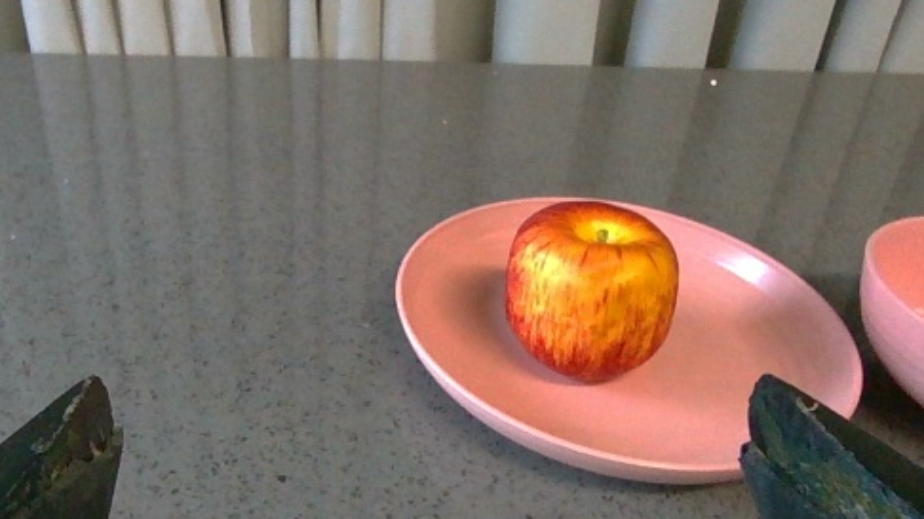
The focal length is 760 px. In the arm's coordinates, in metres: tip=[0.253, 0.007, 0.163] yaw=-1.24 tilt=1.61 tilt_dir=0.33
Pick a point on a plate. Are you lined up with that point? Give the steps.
Plate: at (668, 421)
Where the gripper would land, going straight down: below the picture
Offset right in the picture ~ 0.127 m
Offset up in the picture ~ 0.156 m
Picture right, in the arm's axes = (cos(yaw), sin(yaw)) = (cos(-1.24), sin(-1.24)) = (0.325, -0.946)
Picture up, in the arm's axes = (-sin(yaw), cos(yaw)) = (0.946, 0.325)
Move = offset right * picture right + offset up * picture up = 0.127 * (0.325, -0.946) + 0.156 * (0.946, 0.325) = (0.189, -0.069) m
New position = tip + move = (0.253, 0.007) + (0.189, -0.069) = (0.442, -0.062) m
Distance to move = sqrt(0.189**2 + (-0.069)**2) = 0.201 m
Lined up (within 0.02 m)? 0.201 >= 0.02, so no
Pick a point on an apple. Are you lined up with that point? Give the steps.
Apple: at (592, 269)
Where the gripper would land, going straight down: below the picture
Offset right in the picture ~ 0.087 m
Offset up in the picture ~ 0.171 m
Picture right, in the arm's axes = (cos(yaw), sin(yaw)) = (cos(-1.24), sin(-1.24)) = (0.325, -0.946)
Picture up, in the arm's axes = (-sin(yaw), cos(yaw)) = (0.946, 0.325)
Move = offset right * picture right + offset up * picture up = 0.087 * (0.325, -0.946) + 0.171 * (0.946, 0.325) = (0.190, -0.027) m
New position = tip + move = (0.253, 0.007) + (0.190, -0.027) = (0.443, -0.020) m
Distance to move = sqrt(0.190**2 + (-0.027)**2) = 0.192 m
Lined up (within 0.02 m)? 0.192 >= 0.02, so no
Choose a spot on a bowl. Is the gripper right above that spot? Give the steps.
Bowl: at (909, 269)
Where the gripper would land, going straight down: below the picture
Offset right in the picture ~ 0.256 m
Offset up in the picture ~ 0.222 m
Picture right, in the arm's axes = (cos(yaw), sin(yaw)) = (cos(-1.24), sin(-1.24)) = (0.325, -0.946)
Picture up, in the arm's axes = (-sin(yaw), cos(yaw)) = (0.946, 0.325)
Move = offset right * picture right + offset up * picture up = 0.256 * (0.325, -0.946) + 0.222 * (0.946, 0.325) = (0.293, -0.170) m
New position = tip + move = (0.253, 0.007) + (0.293, -0.170) = (0.546, -0.163) m
Distance to move = sqrt(0.293**2 + (-0.170)**2) = 0.339 m
Lined up (within 0.02 m)? 0.339 >= 0.02, so no
